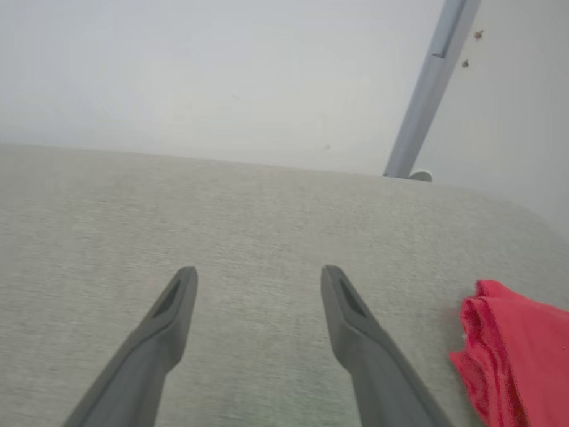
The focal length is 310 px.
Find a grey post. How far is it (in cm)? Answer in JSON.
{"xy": [428, 87], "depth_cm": 44.1}
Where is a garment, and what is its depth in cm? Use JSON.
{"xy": [548, 365], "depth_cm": 14.1}
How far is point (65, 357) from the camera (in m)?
0.16
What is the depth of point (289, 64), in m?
0.43
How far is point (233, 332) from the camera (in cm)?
17.9
